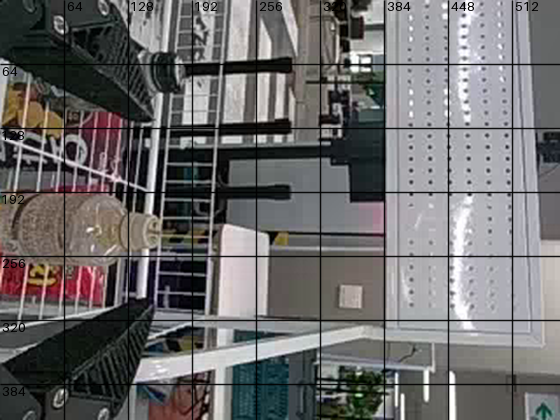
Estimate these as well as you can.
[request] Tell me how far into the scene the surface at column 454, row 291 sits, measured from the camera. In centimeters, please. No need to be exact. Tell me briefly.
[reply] 45 cm or so.
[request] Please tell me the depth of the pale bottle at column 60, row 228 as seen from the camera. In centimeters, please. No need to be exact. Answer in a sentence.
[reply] It's 30 cm away.
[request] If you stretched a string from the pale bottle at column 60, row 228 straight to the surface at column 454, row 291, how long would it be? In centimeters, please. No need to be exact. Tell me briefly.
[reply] Somewhere around 42 cm.
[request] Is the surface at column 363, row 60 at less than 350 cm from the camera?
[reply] no
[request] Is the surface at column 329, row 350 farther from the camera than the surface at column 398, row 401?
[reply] no
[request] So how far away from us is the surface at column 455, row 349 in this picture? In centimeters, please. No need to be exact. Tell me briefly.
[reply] Close to 195 cm.
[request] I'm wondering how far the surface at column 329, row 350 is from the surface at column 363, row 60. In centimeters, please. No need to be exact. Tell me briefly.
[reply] Straight line: 670 cm.
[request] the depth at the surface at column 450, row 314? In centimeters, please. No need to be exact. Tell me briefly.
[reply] Around 45 cm.
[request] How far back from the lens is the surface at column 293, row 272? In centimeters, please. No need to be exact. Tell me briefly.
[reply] Approximately 219 cm.
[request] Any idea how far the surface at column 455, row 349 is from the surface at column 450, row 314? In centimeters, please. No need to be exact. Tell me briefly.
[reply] Best guess: 178 cm.
